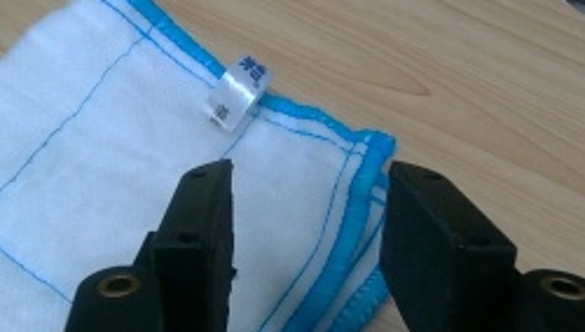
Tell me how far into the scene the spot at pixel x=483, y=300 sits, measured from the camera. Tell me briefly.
I'd say 7.3 cm.
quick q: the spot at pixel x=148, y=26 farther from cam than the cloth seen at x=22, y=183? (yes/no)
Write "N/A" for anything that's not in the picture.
yes
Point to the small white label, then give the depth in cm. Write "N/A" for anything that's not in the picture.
x=237, y=87, 15.5 cm
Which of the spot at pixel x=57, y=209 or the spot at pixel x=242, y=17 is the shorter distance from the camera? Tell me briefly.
Should be the spot at pixel x=57, y=209.
